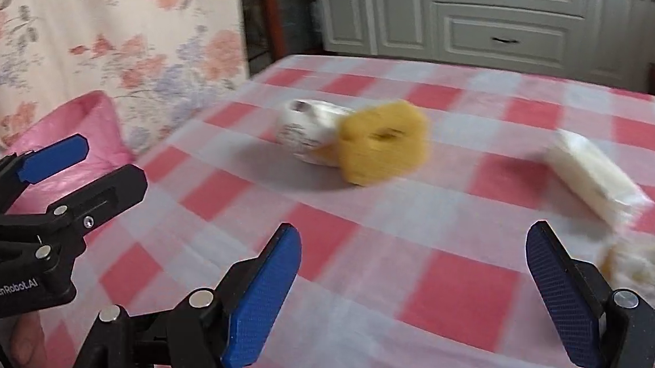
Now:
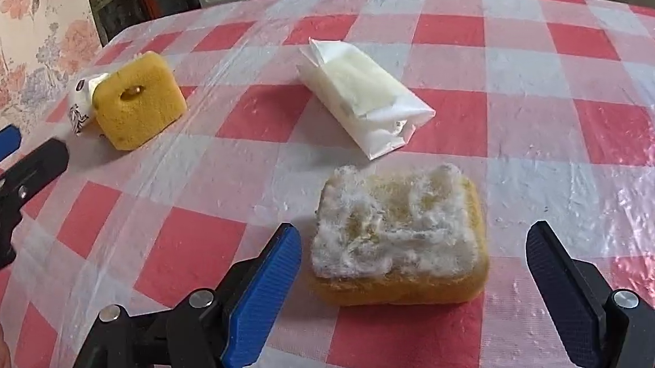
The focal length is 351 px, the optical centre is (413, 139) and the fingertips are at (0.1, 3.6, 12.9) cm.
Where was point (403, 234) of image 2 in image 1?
out of view
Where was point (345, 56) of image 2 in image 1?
[585, 148]
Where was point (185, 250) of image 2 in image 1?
[460, 291]
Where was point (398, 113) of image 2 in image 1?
[639, 201]
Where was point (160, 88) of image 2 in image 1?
[417, 138]
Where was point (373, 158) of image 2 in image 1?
[617, 232]
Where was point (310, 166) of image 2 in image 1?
[568, 232]
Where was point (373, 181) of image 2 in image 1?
[638, 248]
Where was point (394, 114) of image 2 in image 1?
[636, 202]
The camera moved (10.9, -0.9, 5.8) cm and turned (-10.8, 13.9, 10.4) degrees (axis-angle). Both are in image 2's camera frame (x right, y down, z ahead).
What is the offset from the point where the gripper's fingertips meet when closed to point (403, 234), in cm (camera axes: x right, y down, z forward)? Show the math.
In image 1: out of view, so can't triangulate
Estimated depth ≈ 11.8 cm
Right of the camera = (x - centre x) · depth / focal length = (403 - 413) · 11.8 / 351 = -0.3 cm
Down from the camera = (y - centre y) · depth / focal length = (234 - 139) · 11.8 / 351 = 3.2 cm
Offset = (right, down, depth) - fingertips = (-0.3, 3.2, 11.8) - (0.1, 3.6, 12.9) = (-0.4, -0.4, -1.1) cm
Would closing now pinch that exact spot? yes
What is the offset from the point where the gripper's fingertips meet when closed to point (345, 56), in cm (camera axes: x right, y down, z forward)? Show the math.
In image 1: (585, 148)
Lens distortion: too large to triangulate
Estimated depth ≈ 21.3 cm
Right of the camera ≈ -4.3 cm
Down from the camera ≈ -5.2 cm
Offset = (right, down, depth) - fingertips = (-4.3, -5.2, 21.3) - (0.1, 3.6, 12.9) = (-4.4, -8.8, 8.4) cm
Would closing now pinch that exact spot? no
